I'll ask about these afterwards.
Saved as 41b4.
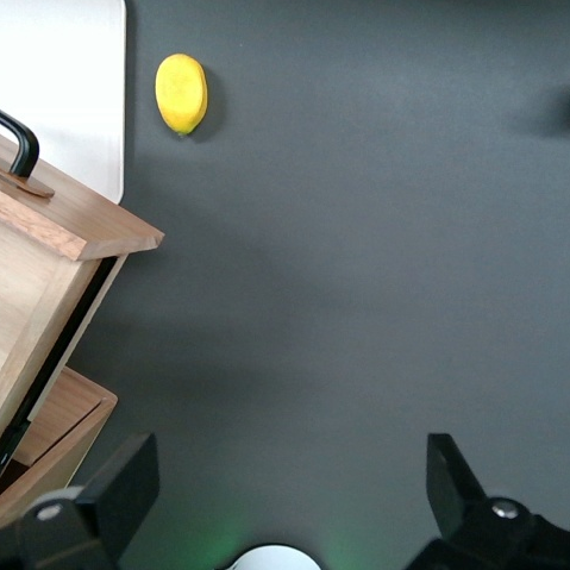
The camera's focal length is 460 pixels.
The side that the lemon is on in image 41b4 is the left.
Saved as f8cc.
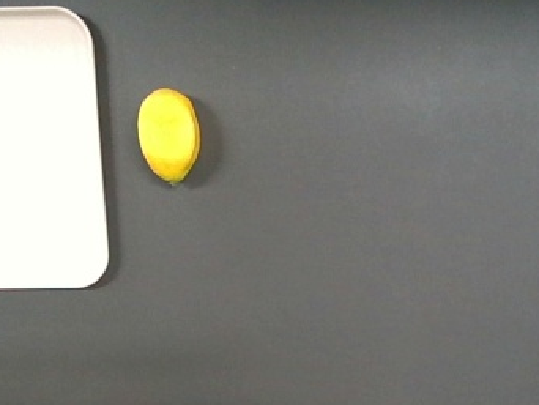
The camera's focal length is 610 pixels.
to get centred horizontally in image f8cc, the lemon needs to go right.
